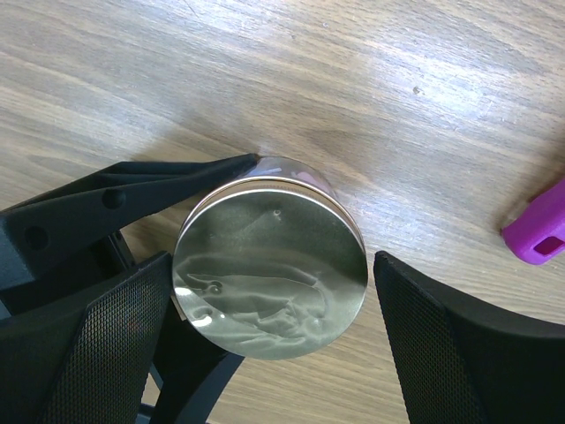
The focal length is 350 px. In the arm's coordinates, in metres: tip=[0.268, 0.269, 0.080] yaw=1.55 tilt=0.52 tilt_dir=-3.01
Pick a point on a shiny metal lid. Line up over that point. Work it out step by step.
Shiny metal lid: pixel (269, 262)
Going straight down, the gripper lands at: (270, 259)
Gap right in the picture ≈ 0.001 m
Gap up in the picture ≈ 0.003 m
Picture right, in the arm's axes = (cos(yaw), sin(yaw)) = (cos(1.55), sin(1.55)) = (0.021, 1.000)
Picture up, in the arm's axes = (-sin(yaw), cos(yaw)) = (-1.000, 0.021)
Move = gap right * picture right + gap up * picture up = 0.001 * (0.021, 1.000) + 0.003 * (-1.000, 0.021) = (-0.003, 0.001) m
Target = tip + move = (0.268, 0.269) + (-0.003, 0.001) = (0.265, 0.270) m
Length of the move = sqrt((-0.003)^2 + 0.001^2) = 0.003 m
Lined up before moving (within 0.02 m)? 0.003 < 0.02, so yes
